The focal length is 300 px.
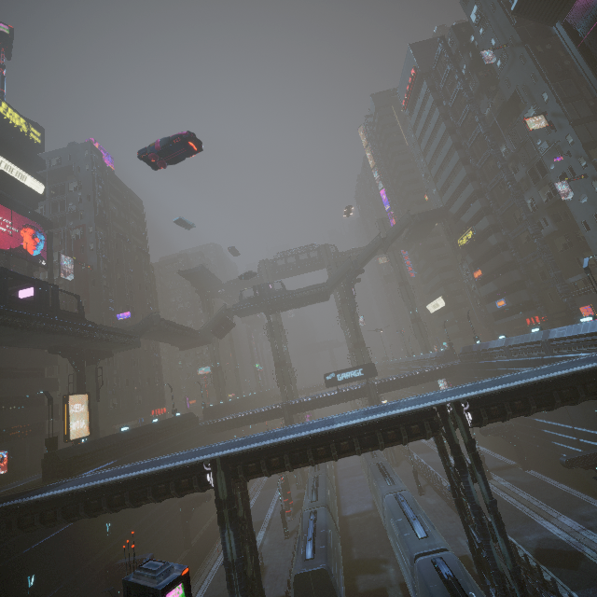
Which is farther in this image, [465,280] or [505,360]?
[465,280]

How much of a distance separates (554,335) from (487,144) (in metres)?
29.8

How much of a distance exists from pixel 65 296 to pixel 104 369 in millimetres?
13324

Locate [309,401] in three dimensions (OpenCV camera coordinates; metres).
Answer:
(1.64, 15.72, 45.53)

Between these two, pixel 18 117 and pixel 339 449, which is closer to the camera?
pixel 339 449

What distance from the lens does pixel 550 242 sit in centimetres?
3969

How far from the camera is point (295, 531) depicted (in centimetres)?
3167

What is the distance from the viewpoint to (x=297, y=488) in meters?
43.5

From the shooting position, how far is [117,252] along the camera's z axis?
52.8 metres

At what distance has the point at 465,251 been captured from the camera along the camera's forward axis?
55781 mm

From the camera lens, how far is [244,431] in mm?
65625

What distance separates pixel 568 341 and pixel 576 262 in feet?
64.0

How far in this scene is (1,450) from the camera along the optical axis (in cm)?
2744

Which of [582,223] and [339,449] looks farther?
[582,223]

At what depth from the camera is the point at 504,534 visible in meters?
15.4

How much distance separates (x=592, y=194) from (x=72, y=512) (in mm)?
51676

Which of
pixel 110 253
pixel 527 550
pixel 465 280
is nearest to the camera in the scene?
pixel 527 550

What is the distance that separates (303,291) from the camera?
54.5 meters

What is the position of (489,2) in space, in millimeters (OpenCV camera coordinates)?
(24464, -37982, 38281)

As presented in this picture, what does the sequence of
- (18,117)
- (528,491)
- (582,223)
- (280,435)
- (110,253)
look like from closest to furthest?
(280,435)
(528,491)
(582,223)
(18,117)
(110,253)

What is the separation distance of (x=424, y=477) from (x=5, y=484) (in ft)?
141

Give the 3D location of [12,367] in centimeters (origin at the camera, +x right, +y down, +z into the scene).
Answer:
(-3034, 737, 3167)

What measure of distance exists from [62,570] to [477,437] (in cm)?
4852
